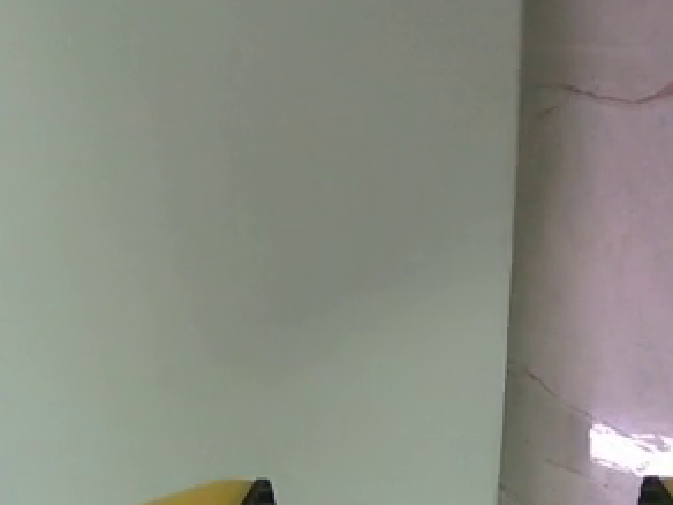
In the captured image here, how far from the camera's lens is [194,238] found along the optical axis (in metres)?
0.141

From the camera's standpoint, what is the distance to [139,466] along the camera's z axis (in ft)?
0.496

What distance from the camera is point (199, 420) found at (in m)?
0.149

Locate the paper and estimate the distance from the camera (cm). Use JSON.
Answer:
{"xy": [176, 88], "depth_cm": 13.5}

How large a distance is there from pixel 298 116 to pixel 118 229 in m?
0.032

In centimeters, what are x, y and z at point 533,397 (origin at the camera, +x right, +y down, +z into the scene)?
(3.6, 2.6, 16.2)

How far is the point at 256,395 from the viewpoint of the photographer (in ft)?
0.482

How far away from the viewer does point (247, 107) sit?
0.445 feet

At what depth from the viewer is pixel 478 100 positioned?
0.441 feet

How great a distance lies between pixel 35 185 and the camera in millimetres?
141

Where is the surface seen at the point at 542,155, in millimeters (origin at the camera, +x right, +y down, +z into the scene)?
(35, -16, 151)

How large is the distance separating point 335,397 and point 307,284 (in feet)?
0.063

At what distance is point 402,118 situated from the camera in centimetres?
13.5

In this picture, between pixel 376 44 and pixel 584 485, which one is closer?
pixel 376 44

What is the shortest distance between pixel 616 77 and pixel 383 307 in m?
0.052

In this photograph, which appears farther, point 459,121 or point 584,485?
point 584,485

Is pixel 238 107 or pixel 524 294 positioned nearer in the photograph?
pixel 238 107

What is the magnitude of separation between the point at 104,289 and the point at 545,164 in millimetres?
74
